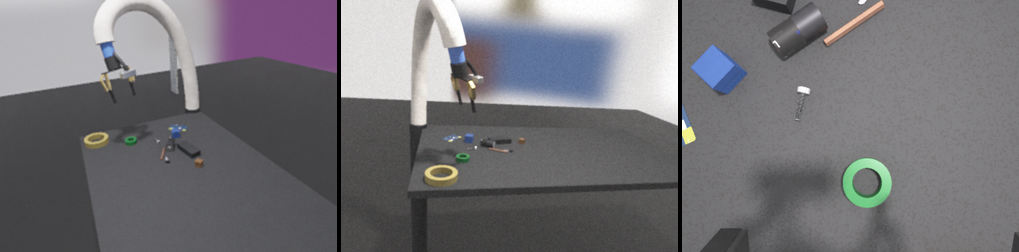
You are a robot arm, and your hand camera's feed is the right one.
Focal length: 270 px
**How far into the scene is the bolt seen at column 801, row 100, counting from the camera? Roughly is fine. Say it as you would aloud.**
Thirty centimetres

**Range to the cube seen at column 719, row 70? Roughly is fine. Say it as you would aloud.**
Twenty-nine centimetres

**Between the bolt seen at column 801, row 100 and point column 765, row 97, what's the distance? Roughly is fine. Say it as you would aloud.**
Five centimetres

**The battery seen at column 798, row 29 is less than 49 centimetres from camera, true? True or false?**
True

